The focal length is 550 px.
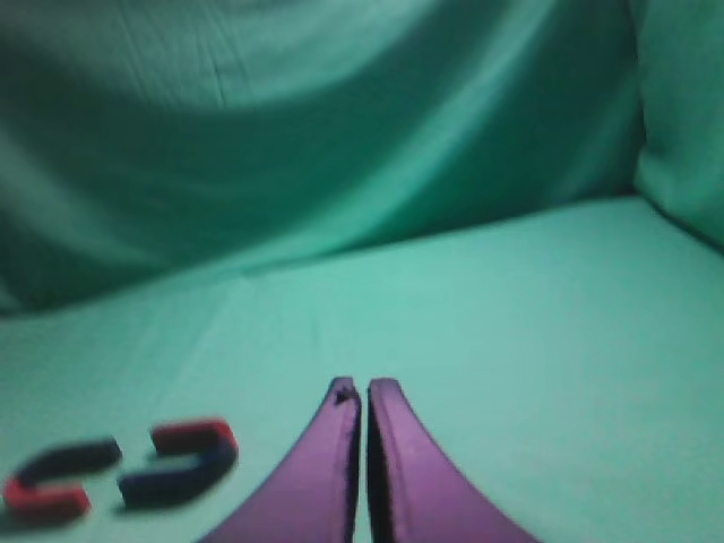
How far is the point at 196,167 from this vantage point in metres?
0.720

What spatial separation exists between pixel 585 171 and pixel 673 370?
34.2 cm

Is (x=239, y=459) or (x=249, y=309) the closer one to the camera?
(x=239, y=459)

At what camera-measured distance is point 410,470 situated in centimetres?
8.0

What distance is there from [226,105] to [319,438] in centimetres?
65.1

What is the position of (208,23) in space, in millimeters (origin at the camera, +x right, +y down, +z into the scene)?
(-182, -266, 652)

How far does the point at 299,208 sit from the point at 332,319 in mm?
205

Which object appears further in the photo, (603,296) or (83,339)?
(83,339)

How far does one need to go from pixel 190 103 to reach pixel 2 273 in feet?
1.267

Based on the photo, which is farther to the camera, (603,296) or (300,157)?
(300,157)

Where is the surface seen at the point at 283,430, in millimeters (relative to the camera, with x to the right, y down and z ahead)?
(-63, 139, 431)

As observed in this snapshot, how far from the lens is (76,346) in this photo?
675 mm

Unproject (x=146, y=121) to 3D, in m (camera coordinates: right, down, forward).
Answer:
(-0.274, -0.163, 0.703)

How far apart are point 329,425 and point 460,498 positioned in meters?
0.027

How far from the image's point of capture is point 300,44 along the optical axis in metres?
0.649

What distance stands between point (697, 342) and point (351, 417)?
0.396 meters

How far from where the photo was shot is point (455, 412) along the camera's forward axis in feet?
1.319

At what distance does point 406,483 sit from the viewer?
0.076m

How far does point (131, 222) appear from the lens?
75.8cm

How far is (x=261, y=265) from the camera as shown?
29.53 inches

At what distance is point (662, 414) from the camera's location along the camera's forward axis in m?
0.354
